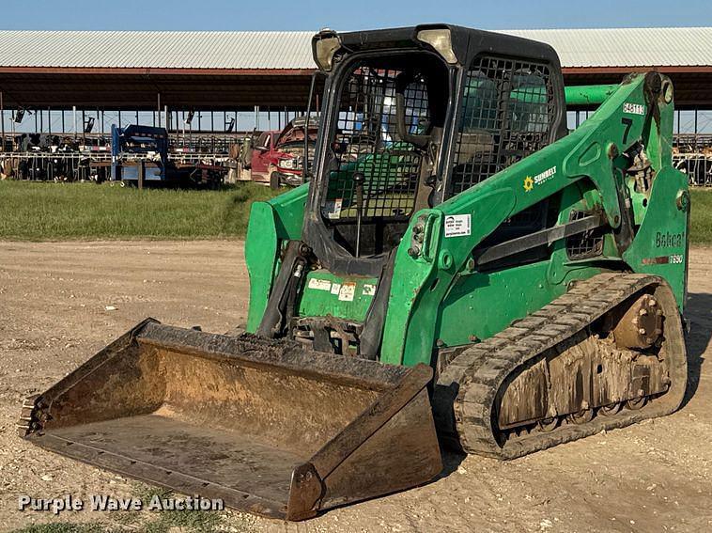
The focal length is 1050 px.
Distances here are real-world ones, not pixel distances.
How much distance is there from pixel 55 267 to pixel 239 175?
16875 millimetres

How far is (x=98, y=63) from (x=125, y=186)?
37.7 feet

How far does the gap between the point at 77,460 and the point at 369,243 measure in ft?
8.15

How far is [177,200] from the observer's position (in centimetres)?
2228

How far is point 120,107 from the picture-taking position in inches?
1791

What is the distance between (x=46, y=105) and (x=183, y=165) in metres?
18.3

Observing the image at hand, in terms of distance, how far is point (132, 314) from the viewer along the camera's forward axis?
10.7m

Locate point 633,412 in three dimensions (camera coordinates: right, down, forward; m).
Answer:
(1.82, 0.95, 6.87)

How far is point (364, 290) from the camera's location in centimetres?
616

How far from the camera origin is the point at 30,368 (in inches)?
317

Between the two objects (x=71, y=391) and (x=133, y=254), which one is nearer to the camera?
(x=71, y=391)

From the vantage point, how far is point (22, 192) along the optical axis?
23.6m

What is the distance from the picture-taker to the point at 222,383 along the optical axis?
6203 mm

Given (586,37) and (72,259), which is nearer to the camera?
(72,259)

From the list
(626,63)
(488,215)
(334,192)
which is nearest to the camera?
(488,215)

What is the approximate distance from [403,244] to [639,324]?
1908mm

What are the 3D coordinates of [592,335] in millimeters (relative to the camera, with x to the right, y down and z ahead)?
(1495, 434, 6633)

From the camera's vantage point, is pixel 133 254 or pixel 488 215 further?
pixel 133 254

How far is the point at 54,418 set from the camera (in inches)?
235

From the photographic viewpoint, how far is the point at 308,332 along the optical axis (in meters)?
6.36

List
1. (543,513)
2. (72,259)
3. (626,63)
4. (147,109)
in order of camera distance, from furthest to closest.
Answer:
1. (147,109)
2. (626,63)
3. (72,259)
4. (543,513)

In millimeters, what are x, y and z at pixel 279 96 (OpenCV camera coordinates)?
(-2858, -6346, 39125)

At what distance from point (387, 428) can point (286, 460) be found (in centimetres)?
85
